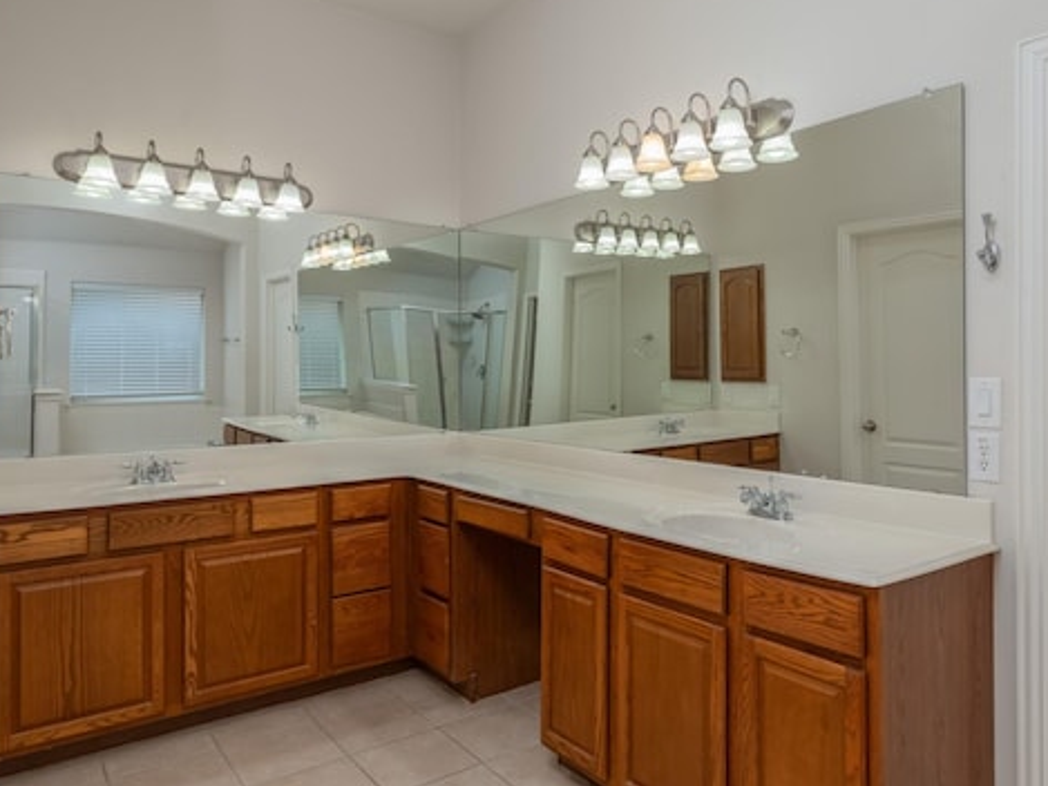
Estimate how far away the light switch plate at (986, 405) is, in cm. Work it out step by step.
Endpoints: (984, 376), (984, 428)
Actual size: about 13.1 cm
Size in pixels = 428 - 376 = 52 px
Focal length: about 790 px
Distance = focal length * actual size / size in pixels = 790 * 13.1 / 52 = 199.0 cm
